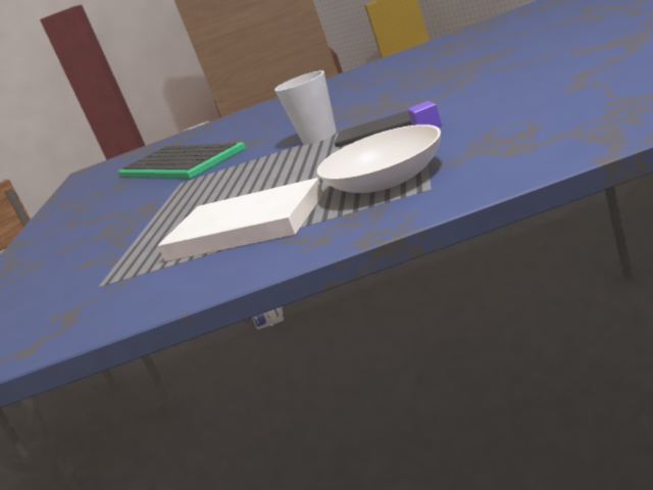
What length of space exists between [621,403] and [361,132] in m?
1.045

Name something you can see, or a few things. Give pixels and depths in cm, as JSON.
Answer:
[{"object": "box", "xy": [243, 221], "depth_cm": 91.1}, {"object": "keyboard", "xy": [181, 160], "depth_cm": 140.5}, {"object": "block", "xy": [424, 114], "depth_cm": 107.1}, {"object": "phone", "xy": [372, 129], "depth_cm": 116.5}]

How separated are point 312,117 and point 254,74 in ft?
5.754

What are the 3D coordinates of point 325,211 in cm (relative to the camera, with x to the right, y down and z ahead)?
(-0.1, -4.1, 91.5)

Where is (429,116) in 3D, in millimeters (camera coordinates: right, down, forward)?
(148, -184, 1073)

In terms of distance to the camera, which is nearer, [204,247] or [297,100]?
[204,247]

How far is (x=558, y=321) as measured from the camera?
7.139 feet

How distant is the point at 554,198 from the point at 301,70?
88.92 inches

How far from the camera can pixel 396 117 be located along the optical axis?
3.867 feet

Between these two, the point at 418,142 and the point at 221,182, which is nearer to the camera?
the point at 418,142

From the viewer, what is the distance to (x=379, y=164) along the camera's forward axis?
3.244 feet

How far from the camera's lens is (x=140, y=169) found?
1475mm

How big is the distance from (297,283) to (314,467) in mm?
1296

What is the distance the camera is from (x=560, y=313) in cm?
220.6

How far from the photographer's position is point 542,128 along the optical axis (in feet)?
3.030

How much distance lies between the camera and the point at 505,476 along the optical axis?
169.1 centimetres

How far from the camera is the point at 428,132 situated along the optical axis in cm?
95.6

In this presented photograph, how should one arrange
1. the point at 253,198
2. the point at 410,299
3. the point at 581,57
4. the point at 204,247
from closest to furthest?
the point at 204,247, the point at 253,198, the point at 581,57, the point at 410,299
